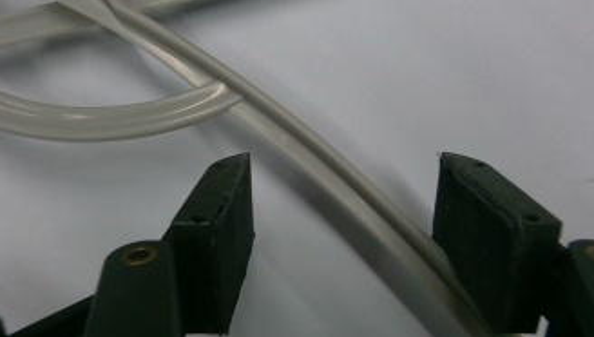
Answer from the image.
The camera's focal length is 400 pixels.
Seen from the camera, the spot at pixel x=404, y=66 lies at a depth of 13.1 cm.
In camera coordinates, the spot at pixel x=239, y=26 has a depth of 13.5 cm.
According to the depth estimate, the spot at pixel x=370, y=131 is 12.3 cm from the camera.
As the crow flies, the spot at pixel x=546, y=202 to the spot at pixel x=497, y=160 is 1.9 cm.
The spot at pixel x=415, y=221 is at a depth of 9.7 cm.
